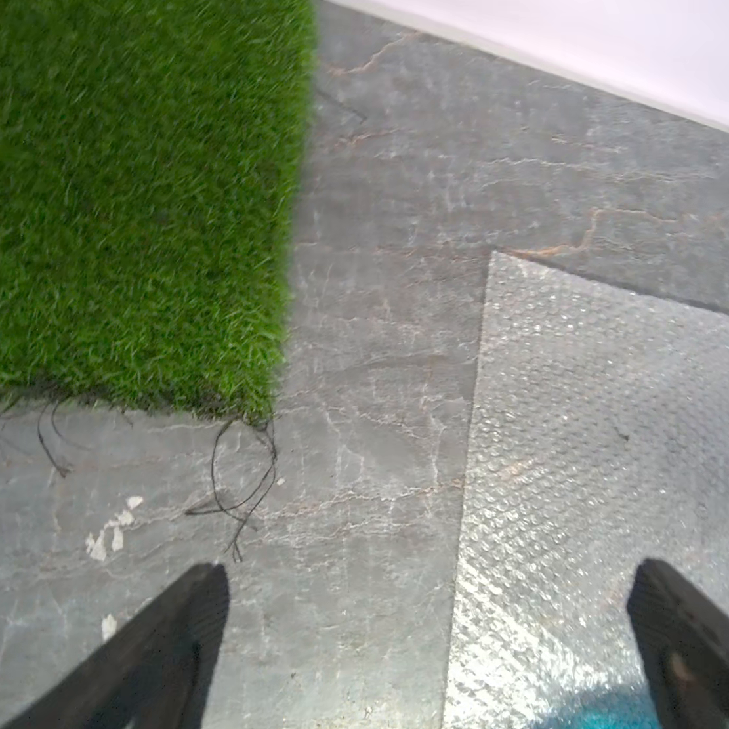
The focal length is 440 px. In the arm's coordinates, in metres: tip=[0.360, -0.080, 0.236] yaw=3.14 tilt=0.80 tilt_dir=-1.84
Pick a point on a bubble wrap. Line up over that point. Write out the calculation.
Bubble wrap: pixel (626, 449)
Where the gripper would land: (331, 517)
Error right in the image: about 0.237 m
Error up in the image: about 0.044 m
Image right, in the arm's axes = (cos(yaw), sin(yaw)) = (cos(3.14), sin(3.14)) = (-1.000, 0.002)
Image up, in the arm's axes = (-sin(yaw), cos(yaw)) = (-0.002, -1.000)
Move = error right * image right + error up * image up = 0.237 * (-1.000, 0.002) + 0.044 * (-0.002, -1.000) = (-0.237, -0.044) m
New position = tip + move = (0.360, -0.080) + (-0.237, -0.044) = (0.123, -0.124) m
Length of the move = sqrt((-0.237)^2 + (-0.044)^2) = 0.241 m
Lined up already (within 0.02 m)? 0.241 >= 0.02, so no
